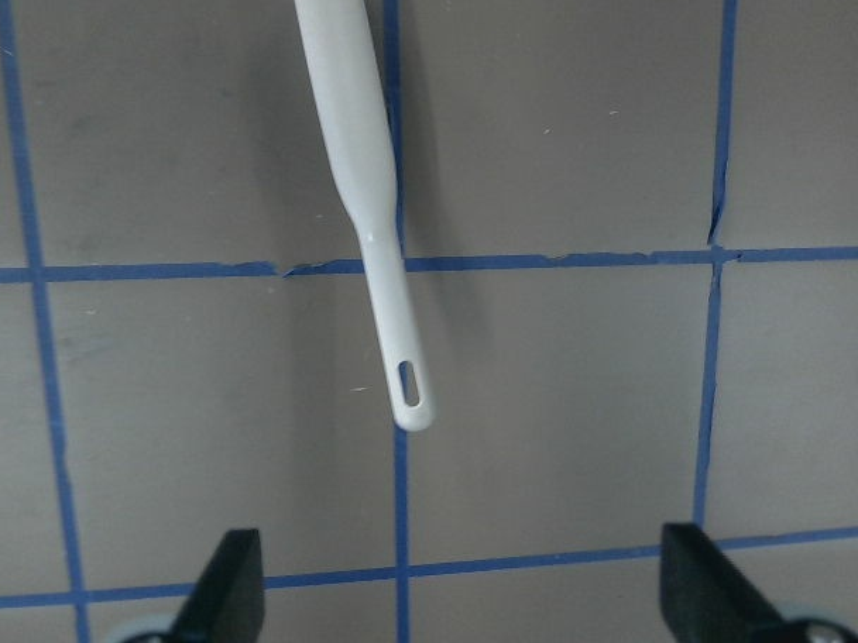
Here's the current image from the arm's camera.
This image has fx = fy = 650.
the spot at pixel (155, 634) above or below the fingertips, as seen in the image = below
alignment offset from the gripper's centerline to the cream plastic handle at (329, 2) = left 6 cm, up 21 cm
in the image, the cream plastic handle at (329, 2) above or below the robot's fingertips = above
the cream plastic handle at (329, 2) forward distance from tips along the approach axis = 22 cm
